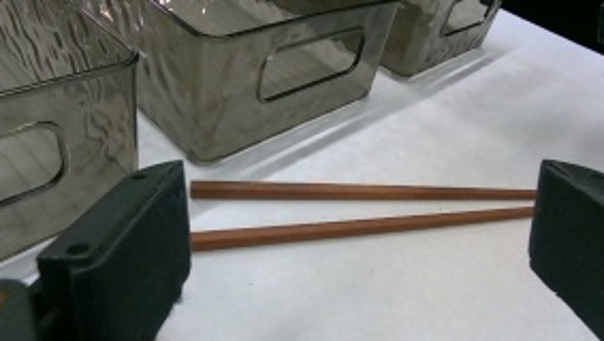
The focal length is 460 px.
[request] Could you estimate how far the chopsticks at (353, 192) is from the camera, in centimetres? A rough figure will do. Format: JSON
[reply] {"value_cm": 25}
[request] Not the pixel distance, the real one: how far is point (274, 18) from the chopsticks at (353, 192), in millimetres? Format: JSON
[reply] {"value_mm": 196}
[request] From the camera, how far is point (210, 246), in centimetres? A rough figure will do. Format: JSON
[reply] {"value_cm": 21}
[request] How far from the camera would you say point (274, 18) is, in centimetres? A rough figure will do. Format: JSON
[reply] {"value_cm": 38}
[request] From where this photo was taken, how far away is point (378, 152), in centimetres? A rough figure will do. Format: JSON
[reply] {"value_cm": 29}
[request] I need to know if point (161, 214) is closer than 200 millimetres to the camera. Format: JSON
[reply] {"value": true}
